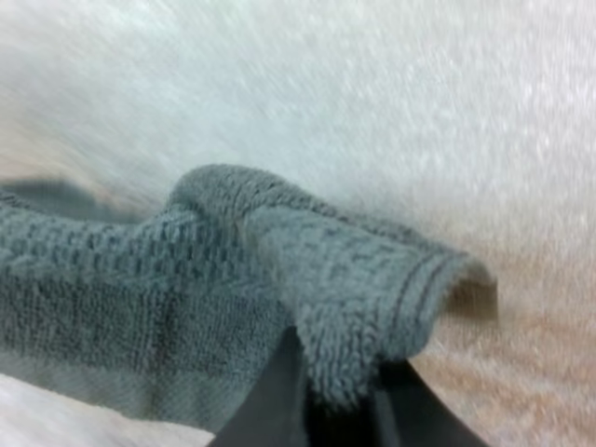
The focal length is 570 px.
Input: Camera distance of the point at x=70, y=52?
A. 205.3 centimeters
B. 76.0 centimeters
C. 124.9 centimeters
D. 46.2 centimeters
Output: D
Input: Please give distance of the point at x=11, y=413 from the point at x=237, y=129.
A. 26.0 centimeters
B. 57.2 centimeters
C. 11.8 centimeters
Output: A
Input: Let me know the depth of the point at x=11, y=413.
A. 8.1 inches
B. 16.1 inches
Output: B
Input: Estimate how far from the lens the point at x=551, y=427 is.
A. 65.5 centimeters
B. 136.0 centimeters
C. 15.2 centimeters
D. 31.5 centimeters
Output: D
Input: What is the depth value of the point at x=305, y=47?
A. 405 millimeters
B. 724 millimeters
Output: A
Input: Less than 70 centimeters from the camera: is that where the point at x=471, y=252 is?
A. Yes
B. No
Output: A
